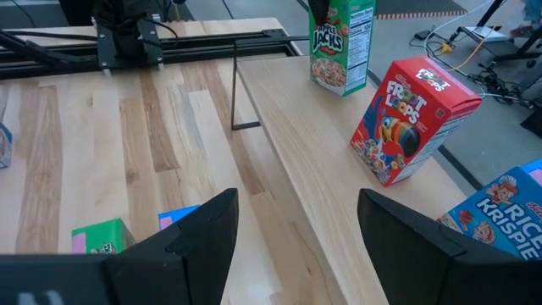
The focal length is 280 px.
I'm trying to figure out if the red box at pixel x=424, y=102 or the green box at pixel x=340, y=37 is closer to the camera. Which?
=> red box
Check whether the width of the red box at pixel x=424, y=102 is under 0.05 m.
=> No.
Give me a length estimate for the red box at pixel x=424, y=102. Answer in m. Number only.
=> 0.122
